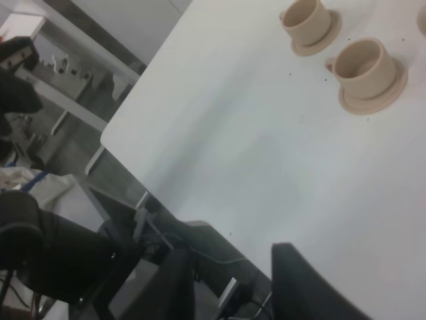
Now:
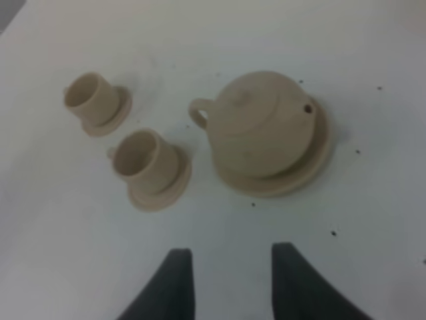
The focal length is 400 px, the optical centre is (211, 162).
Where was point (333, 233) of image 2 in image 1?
out of view
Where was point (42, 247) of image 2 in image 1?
[257, 142]
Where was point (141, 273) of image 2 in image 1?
[351, 163]
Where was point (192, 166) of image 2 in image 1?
[408, 76]
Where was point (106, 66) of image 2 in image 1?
out of view
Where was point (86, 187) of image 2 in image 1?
[295, 97]
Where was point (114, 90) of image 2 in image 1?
[327, 12]
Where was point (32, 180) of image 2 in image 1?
[244, 93]
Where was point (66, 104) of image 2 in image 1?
[284, 24]
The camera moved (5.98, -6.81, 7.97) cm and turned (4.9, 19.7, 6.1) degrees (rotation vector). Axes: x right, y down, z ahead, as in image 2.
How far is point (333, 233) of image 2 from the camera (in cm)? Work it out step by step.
Same point in image 1: out of view, so can't triangulate
Depth: about 29.2 cm
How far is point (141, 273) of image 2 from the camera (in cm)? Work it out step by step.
Same point in image 1: (351, 163)
Lens distortion: small
Corrected for the turn = (351, 163) rotated by (-4.9, -19.7, -6.1) degrees = (210, 190)
Disparity in y = 190 - 273 = -83 px
Pixels from centre = 190 - 162 = 28 px
Depth = (focal length * move down - pixels from centre * move ahead) / disparity = (400 * (-6.81) - 28 * 7.97) / (-83) = (-2724 - 223.16) / (-83) = -2947.16 / (-83) = 35.5 cm
